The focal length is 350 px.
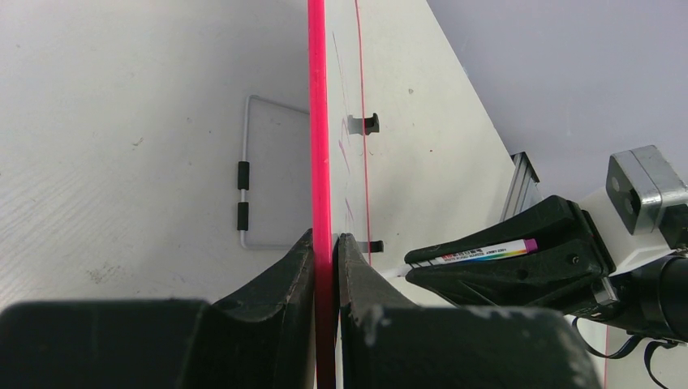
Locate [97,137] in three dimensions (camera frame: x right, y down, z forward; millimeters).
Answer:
(-181, -46, 257)

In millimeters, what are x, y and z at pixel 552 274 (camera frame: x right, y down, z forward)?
(139, 50, 230)

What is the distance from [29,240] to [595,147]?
0.860m

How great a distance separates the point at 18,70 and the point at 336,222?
0.841ft

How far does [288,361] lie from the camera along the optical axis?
0.205ft

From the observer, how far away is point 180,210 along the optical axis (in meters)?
0.289

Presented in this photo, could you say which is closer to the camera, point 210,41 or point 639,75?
point 210,41

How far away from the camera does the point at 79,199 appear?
0.245 m

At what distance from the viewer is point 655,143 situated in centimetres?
63.4

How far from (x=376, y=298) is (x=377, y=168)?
38.8 cm

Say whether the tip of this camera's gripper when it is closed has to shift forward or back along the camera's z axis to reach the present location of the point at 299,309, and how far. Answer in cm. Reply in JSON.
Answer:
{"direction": "back", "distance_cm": 7.1}

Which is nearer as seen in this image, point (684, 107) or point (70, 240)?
point (70, 240)

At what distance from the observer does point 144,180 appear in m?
0.274

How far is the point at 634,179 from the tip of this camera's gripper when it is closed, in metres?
0.186

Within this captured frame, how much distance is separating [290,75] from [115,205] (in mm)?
217

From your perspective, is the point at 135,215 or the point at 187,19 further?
the point at 187,19

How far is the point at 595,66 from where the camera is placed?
1.948 ft

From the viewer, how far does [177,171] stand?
0.956 ft

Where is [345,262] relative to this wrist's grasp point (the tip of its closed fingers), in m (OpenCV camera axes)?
(0.006, 0.002, -0.046)

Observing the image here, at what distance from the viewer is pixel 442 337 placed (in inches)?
1.24

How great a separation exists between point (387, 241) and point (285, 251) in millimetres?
156

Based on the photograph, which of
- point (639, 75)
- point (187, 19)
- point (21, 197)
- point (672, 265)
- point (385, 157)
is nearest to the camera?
point (21, 197)

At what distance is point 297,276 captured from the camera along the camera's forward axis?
92mm

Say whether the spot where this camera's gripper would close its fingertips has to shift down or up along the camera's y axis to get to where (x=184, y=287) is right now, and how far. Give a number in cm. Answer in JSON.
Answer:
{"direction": "down", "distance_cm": 5.5}

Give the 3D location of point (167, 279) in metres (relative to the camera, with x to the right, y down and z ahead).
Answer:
(-0.138, 0.064, 0.276)

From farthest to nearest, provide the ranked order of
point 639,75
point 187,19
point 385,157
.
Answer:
1. point 639,75
2. point 385,157
3. point 187,19

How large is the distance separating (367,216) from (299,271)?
341 mm
